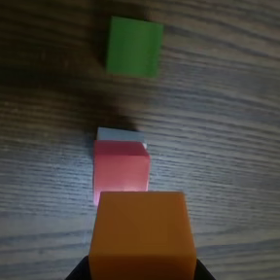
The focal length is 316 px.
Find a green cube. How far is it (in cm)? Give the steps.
Pixel: (133, 48)
Opposite edges: (104, 43), (160, 50)
Apparent size = sqrt((160 - 104)^2 + (50 - 43)^2) = 56 px
Physical size: about 2.8 cm
Depth = focal length * physical size / apparent size = 316 * 2.8 / 56 = 15.8 cm
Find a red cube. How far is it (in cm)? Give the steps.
Pixel: (123, 169)
Opposite edges: (93, 172), (149, 172)
Apparent size = 149 - 93 = 56 px
Physical size: about 2.6 cm
Depth = focal length * physical size / apparent size = 316 * 2.6 / 56 = 14.7 cm
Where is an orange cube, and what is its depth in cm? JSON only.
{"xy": [141, 239], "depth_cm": 8.2}
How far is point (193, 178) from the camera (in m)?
0.21
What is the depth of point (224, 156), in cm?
21.3
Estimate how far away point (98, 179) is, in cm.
14.9
